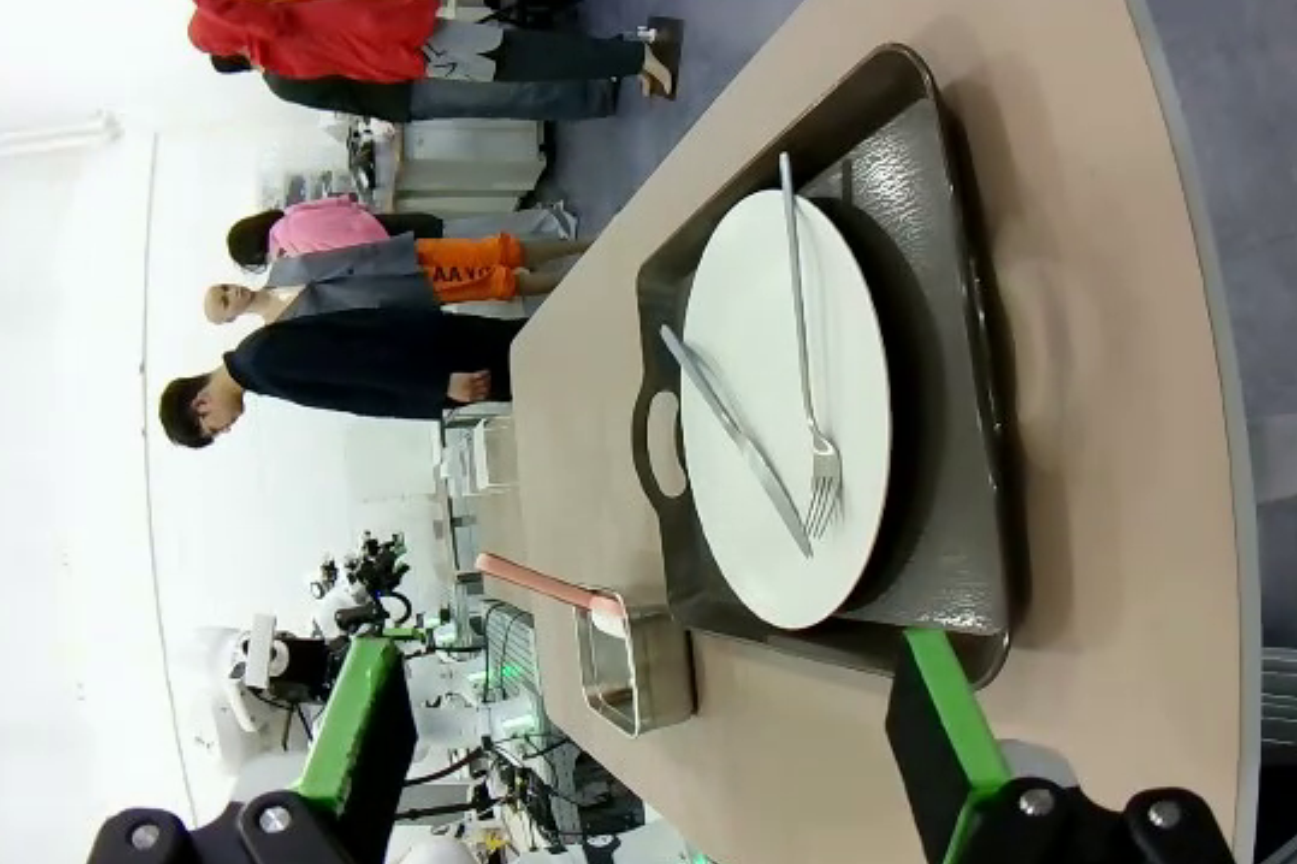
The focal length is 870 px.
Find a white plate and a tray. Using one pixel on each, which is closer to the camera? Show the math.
White plate: at (742, 333), depth ≈ 55.2 cm
Tray: at (881, 145), depth ≈ 42.1 cm
Compare the depths: 42.1 < 55.2
Closer: tray
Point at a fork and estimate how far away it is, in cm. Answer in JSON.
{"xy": [826, 458], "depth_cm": 46.9}
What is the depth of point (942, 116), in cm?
35.0
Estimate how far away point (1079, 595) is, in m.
0.322
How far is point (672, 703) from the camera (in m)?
0.691
